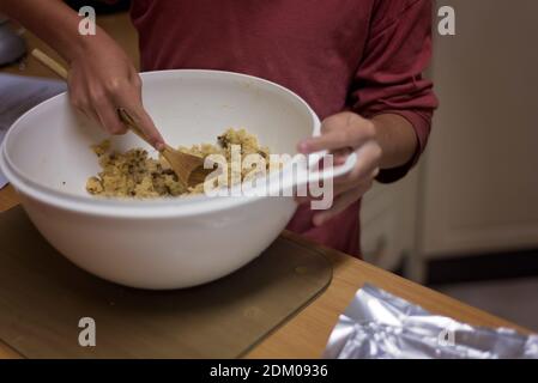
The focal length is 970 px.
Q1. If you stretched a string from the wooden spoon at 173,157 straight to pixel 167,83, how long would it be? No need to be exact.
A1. 115 millimeters

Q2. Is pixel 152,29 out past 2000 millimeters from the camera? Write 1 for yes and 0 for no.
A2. 0

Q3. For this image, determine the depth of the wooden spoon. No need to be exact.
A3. 1083 millimeters

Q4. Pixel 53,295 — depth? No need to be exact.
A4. 994 millimeters

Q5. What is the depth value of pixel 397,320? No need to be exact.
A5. 941 millimeters

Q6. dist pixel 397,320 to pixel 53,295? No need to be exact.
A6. 351 millimeters

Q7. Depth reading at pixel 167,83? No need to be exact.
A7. 1152 millimeters

